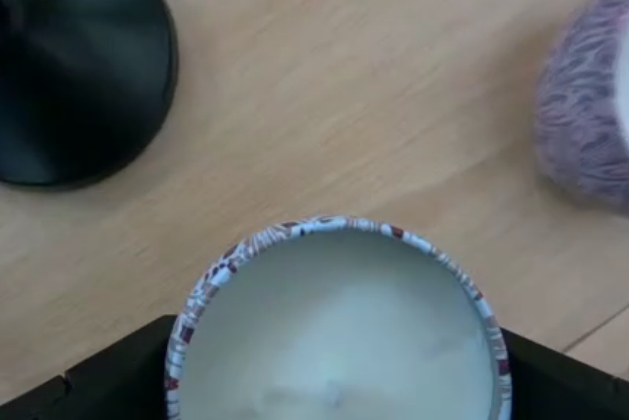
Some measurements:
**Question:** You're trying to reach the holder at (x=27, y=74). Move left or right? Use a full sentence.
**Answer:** With the gripper as reference, the holder at (x=27, y=74) sits to the left.

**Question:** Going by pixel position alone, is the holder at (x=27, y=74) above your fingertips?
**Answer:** Yes.

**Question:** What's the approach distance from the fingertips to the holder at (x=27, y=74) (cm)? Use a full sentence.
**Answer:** Looking down the gripper's axis, the fingertips are behind the holder at (x=27, y=74) by 2.3 cm.

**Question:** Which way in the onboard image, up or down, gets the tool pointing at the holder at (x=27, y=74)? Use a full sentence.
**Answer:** In the wrist camera frame, the gripper points at the holder at (x=27, y=74) by going up.

